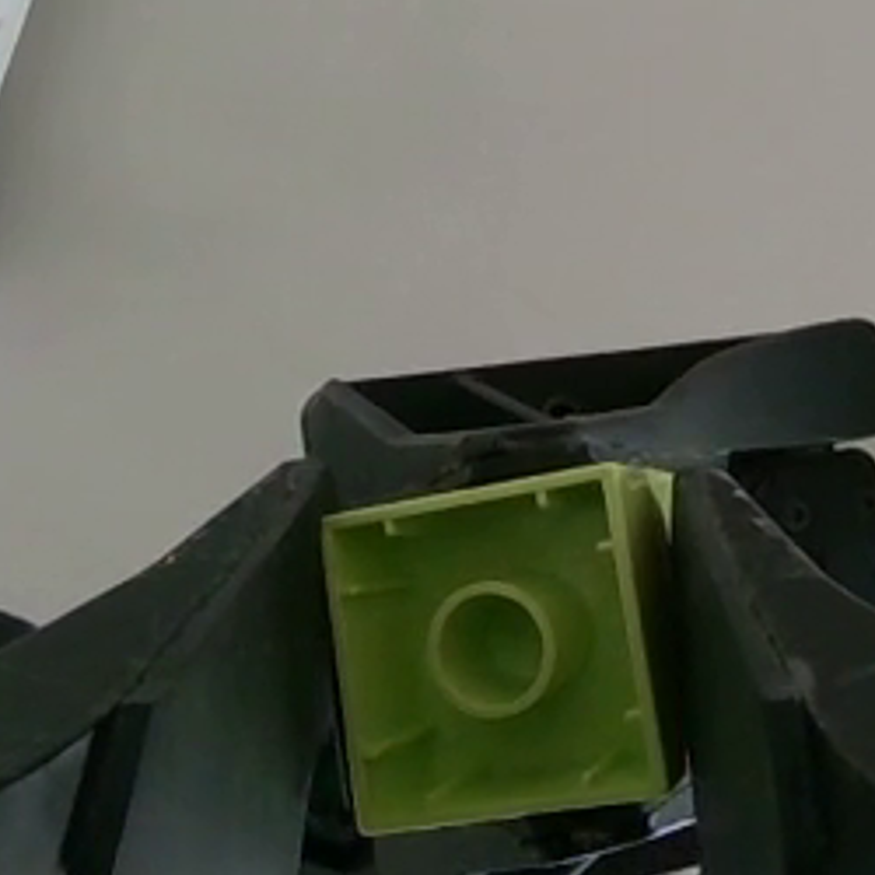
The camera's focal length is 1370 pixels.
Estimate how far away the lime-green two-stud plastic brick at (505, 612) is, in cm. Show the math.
Real span ≈ 3.2 cm
Opposite edges: (492, 488), (528, 812)
Span in the image = sqrt((528 - 492)^2 + (812 - 488)^2) = 326 px
Distance from the camera = focal length * real span / span in the image = 1370 * 3.2 / 326 = 13.4 cm
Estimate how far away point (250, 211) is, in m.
0.693
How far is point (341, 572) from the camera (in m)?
0.135
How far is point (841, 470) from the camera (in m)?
0.245
